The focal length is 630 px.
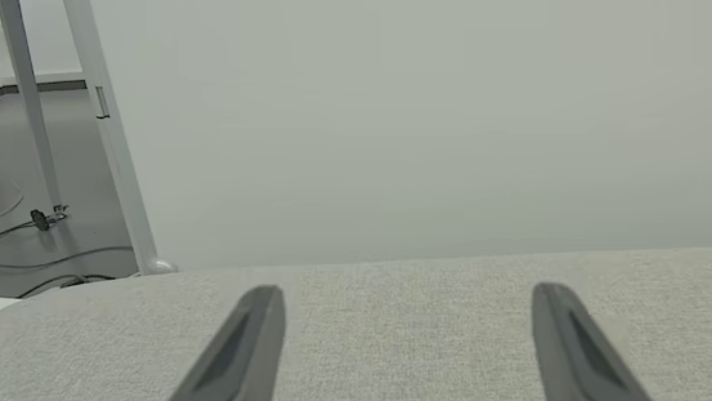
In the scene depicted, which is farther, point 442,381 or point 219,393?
point 442,381

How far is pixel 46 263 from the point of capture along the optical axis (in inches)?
56.51

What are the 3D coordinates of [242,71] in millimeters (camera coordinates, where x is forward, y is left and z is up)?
(680, 118, 135)

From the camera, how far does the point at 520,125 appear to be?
2.161ft

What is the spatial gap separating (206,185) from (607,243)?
0.464m

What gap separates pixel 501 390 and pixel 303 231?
0.459m

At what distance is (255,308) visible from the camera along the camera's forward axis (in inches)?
3.88

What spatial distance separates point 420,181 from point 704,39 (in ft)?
1.018

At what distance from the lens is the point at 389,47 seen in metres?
0.646

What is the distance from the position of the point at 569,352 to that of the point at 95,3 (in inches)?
27.47

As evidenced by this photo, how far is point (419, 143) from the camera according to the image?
0.683 meters

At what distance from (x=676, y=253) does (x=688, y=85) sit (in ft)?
0.779

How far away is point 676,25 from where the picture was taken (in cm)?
59.7

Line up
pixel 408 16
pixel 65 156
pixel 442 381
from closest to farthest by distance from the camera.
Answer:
pixel 442 381
pixel 408 16
pixel 65 156

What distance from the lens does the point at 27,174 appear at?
202.5 cm

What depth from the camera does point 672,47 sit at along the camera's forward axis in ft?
1.985

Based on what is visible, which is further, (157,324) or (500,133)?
(500,133)

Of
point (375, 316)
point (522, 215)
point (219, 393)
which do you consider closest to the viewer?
point (219, 393)

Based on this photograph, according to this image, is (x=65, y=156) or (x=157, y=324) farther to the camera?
(x=65, y=156)

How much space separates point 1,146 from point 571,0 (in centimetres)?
230.1

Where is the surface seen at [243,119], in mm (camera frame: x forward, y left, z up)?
(703, 121, 88)

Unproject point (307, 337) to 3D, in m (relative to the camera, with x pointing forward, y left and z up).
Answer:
(0.386, 0.030, -0.085)

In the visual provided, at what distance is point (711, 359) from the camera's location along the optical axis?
1.055 ft
